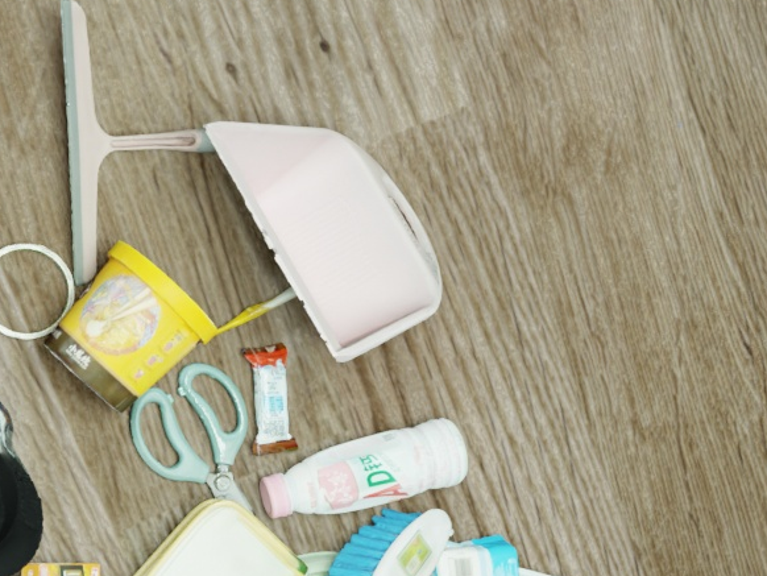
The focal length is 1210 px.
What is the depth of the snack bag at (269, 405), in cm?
114.9
